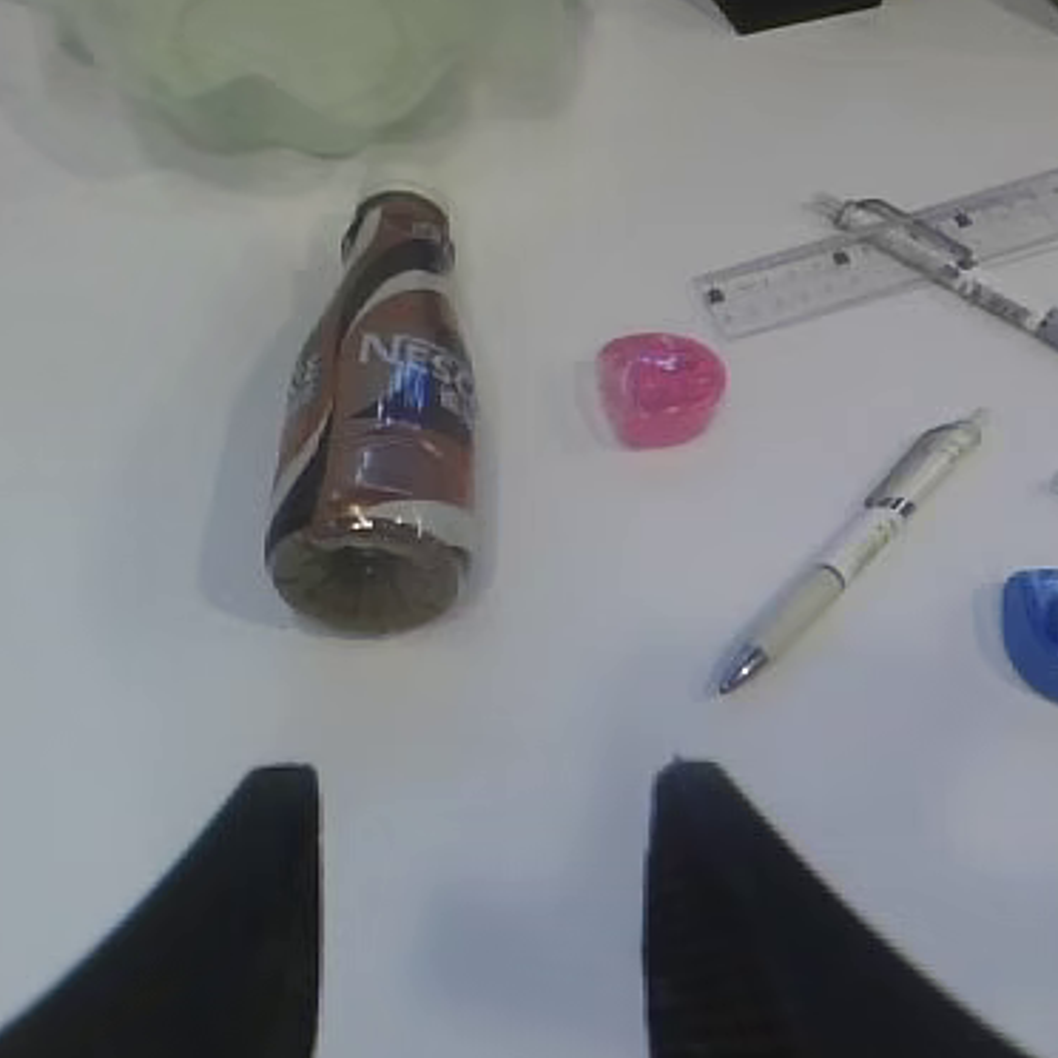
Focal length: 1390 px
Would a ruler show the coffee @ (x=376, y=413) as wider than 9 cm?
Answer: no
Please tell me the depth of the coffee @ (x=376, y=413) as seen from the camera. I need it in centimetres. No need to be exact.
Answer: That's 39 cm.
